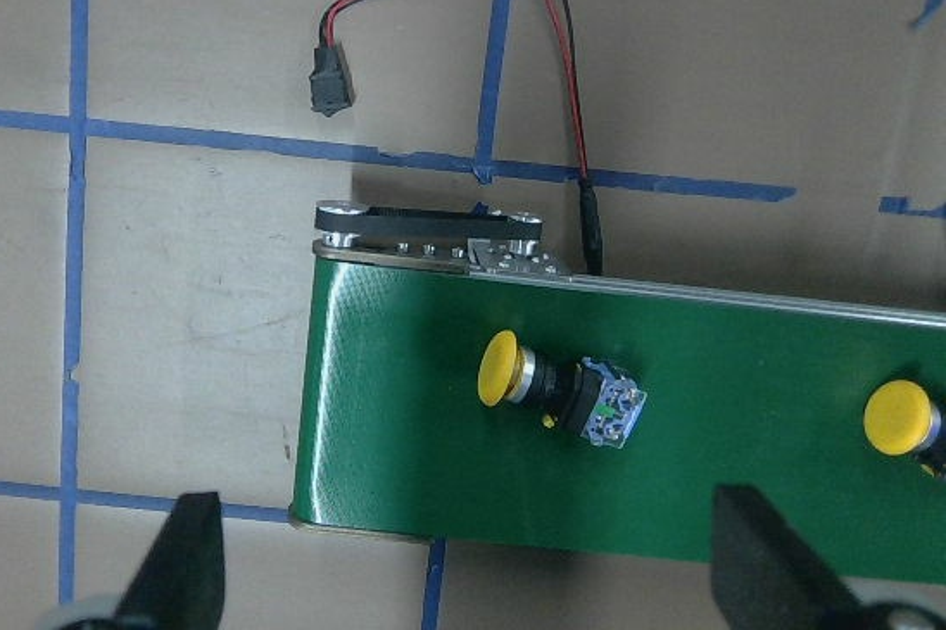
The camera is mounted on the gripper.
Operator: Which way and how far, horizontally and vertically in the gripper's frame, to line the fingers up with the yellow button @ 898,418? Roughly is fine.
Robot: Right: 24 cm and down: 7 cm
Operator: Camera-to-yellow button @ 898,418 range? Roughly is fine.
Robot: 41 cm
